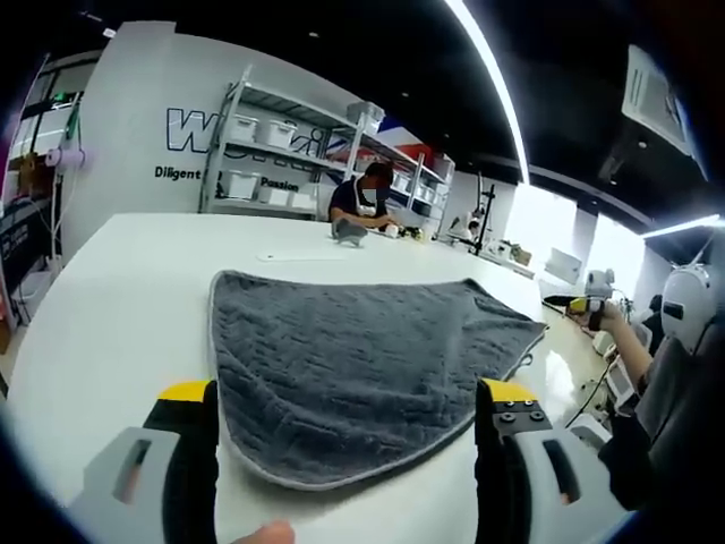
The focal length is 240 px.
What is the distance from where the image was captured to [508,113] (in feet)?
6.648

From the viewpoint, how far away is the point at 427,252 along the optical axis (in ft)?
3.960

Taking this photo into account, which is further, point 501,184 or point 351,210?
point 501,184

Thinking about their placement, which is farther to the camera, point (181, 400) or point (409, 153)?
point (409, 153)

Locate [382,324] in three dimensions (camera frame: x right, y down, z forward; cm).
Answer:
(3.8, 7.2, 33.7)

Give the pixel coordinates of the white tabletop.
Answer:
(102,305)

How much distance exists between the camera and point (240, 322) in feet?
0.823

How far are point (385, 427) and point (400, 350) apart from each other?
12.9 cm

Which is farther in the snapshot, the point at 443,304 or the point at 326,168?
the point at 326,168

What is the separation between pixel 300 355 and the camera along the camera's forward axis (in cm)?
23.0

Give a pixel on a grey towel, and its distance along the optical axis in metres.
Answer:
[351,351], 0.259 metres

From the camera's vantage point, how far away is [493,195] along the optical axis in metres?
2.001

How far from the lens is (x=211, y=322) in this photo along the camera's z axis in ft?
0.748

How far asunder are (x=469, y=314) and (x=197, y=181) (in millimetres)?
2635

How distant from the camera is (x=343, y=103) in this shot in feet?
9.138

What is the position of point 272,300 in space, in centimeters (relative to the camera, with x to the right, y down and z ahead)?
(-11.6, 3.7, 31.7)

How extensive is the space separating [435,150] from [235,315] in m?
5.735

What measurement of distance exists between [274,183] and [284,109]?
92.1 centimetres

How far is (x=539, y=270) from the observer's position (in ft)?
14.980
